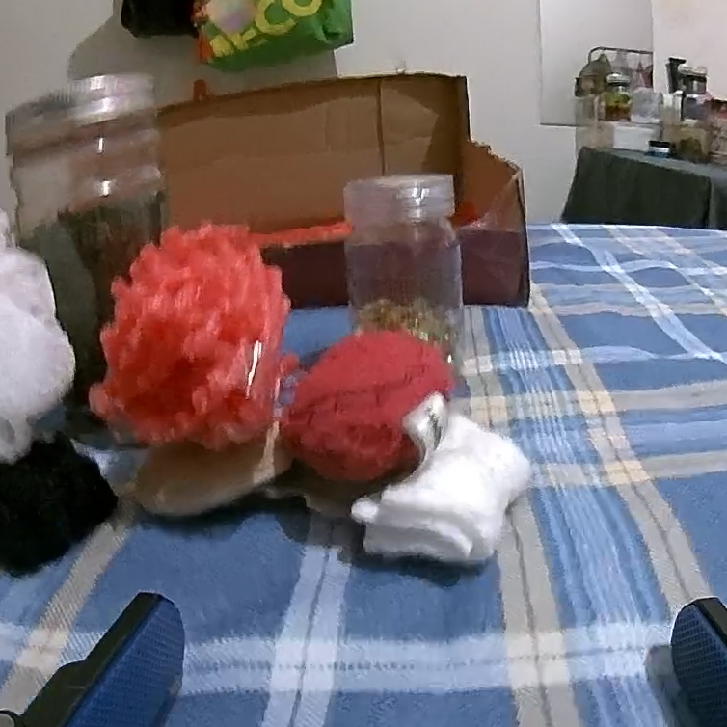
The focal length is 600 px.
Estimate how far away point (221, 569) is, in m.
0.140
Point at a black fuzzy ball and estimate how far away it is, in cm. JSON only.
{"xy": [42, 502], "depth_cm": 13.5}
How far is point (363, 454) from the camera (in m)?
0.133
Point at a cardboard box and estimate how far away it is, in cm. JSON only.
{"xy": [333, 154], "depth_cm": 49.2}
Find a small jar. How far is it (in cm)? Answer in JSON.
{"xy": [400, 255], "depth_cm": 20.1}
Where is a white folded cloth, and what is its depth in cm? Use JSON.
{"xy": [444, 495], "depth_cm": 13.2}
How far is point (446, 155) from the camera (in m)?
0.498
